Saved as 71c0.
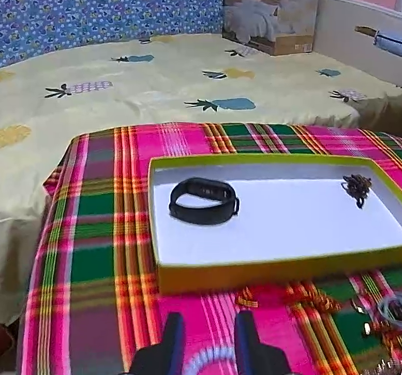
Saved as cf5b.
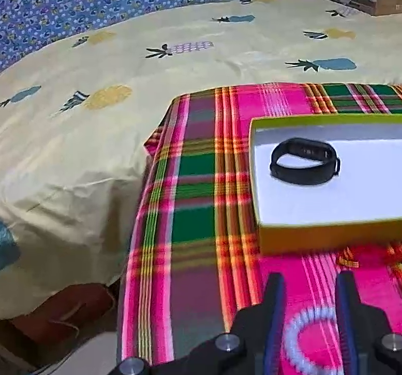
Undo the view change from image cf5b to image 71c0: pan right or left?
left
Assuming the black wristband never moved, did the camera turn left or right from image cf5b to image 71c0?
right
